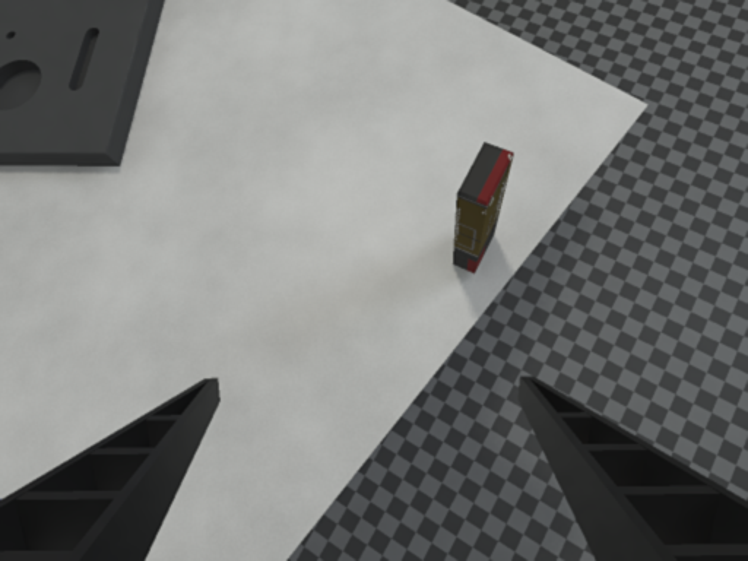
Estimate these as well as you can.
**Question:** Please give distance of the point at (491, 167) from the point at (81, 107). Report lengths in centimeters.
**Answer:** 20.8

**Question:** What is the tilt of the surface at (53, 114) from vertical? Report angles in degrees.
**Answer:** 90

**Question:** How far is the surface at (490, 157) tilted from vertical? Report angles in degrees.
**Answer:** 90

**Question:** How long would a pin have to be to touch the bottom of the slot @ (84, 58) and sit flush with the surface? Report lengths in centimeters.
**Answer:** 0.5

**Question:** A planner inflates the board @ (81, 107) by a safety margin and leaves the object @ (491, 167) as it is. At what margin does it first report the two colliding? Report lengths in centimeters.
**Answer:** 16.8

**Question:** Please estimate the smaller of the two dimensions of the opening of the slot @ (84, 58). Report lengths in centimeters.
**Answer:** 0.8

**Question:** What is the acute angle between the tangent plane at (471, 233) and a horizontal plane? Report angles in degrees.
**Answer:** 90

